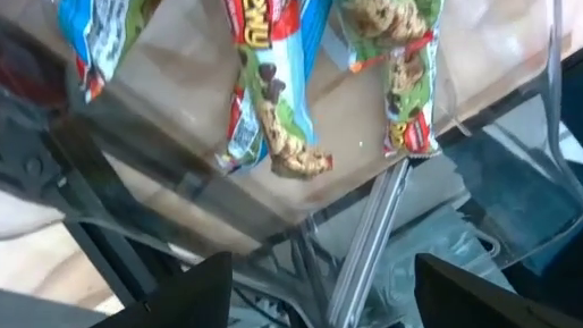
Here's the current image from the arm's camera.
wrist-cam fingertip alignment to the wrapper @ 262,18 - 0.02 m to the left / 0.07 m up.
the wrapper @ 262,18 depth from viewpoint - 0.13 m.
